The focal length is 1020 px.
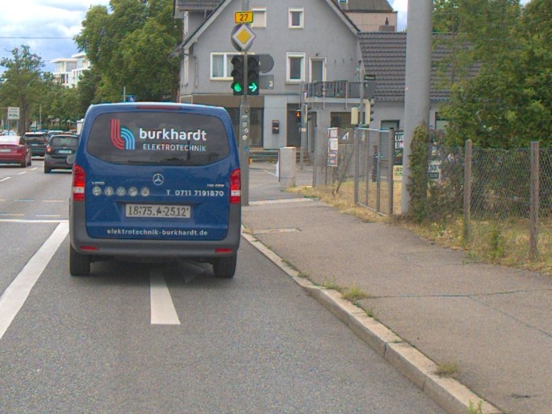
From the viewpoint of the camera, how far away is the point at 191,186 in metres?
10.2

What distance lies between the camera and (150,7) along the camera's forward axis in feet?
240

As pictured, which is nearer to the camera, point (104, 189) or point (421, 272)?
point (104, 189)

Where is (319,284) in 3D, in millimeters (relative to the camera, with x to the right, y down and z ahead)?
(428, 742, 10387)

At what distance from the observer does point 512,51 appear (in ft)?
58.0

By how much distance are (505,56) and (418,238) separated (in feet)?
10.9

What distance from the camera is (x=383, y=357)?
7.55 metres

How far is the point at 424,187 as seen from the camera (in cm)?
1612

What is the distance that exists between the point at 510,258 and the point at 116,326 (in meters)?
5.51

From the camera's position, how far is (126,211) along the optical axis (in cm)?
1015

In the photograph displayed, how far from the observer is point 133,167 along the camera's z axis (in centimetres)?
1011

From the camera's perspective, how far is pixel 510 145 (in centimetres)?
1634

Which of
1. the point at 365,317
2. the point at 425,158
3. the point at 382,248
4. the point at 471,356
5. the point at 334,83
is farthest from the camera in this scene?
the point at 334,83

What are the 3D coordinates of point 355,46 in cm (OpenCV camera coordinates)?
(453, -882, 5891)

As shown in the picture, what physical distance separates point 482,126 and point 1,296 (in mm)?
8893

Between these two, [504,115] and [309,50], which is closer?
[504,115]

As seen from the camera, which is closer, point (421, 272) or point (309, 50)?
point (421, 272)

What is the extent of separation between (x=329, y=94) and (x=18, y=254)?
4672 cm

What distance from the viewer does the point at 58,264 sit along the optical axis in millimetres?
12371

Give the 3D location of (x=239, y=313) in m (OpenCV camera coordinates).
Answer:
(-0.35, 0.94, 9.53)

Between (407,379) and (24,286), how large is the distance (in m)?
4.83

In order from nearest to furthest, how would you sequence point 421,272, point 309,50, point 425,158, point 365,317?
point 365,317 → point 421,272 → point 425,158 → point 309,50

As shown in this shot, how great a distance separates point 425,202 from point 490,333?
8.35 m
